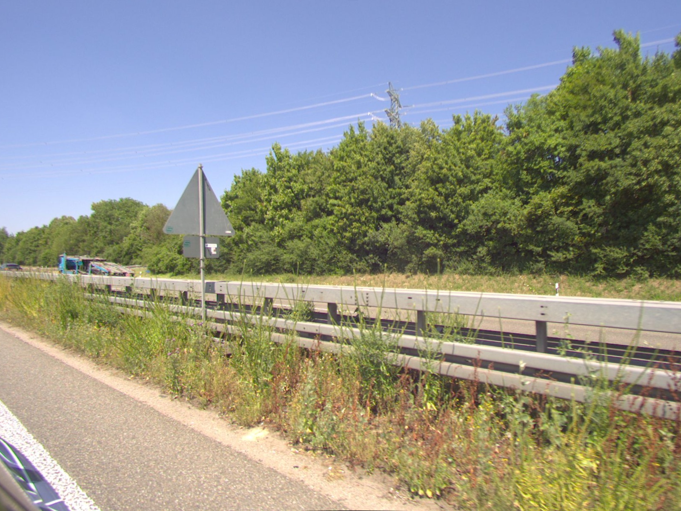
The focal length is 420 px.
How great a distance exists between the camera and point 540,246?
2509 centimetres

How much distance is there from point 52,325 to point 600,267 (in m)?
23.9

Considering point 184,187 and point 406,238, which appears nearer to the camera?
point 184,187

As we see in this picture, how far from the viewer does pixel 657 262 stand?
21.1 m

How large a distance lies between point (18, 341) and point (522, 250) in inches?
1033

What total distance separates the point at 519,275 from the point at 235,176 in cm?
3841

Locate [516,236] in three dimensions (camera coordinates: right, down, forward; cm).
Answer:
(1107, -119, 2624)

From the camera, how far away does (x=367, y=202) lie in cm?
3591

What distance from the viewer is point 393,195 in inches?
1333

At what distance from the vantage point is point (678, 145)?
774 inches

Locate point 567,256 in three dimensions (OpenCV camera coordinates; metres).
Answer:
(13.05, 0.08, 23.93)

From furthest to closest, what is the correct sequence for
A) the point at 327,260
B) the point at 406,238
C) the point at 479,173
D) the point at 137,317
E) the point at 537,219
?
the point at 327,260 → the point at 406,238 → the point at 479,173 → the point at 537,219 → the point at 137,317

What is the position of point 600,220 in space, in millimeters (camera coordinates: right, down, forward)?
(14100, -1860, 22533)

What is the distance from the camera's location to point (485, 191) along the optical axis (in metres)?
30.1

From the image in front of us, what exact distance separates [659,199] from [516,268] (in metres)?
8.31

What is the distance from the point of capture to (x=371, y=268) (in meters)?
34.3

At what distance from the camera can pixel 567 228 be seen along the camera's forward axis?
78.2 ft

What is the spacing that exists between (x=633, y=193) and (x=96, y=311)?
26.9 m

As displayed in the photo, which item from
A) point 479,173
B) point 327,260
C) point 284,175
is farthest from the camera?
point 284,175

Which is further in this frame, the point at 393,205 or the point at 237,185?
the point at 237,185

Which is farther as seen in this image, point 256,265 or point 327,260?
point 256,265

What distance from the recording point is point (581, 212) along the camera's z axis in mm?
23846

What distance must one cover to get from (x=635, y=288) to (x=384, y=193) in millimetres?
18548
